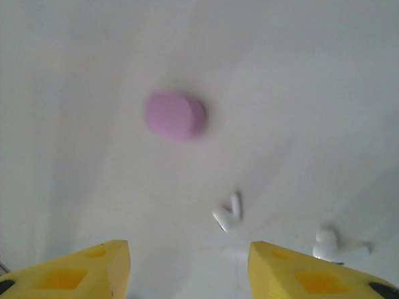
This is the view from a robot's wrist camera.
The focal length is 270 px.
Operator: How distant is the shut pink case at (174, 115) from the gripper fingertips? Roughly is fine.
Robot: The gap is 152 millimetres.
